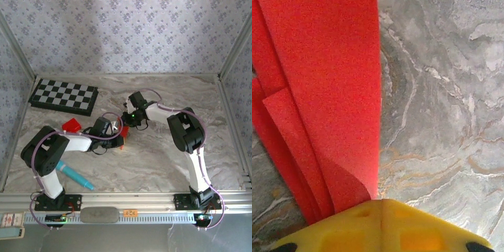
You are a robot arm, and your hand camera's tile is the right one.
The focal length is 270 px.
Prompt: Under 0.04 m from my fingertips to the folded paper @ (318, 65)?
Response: Nope.

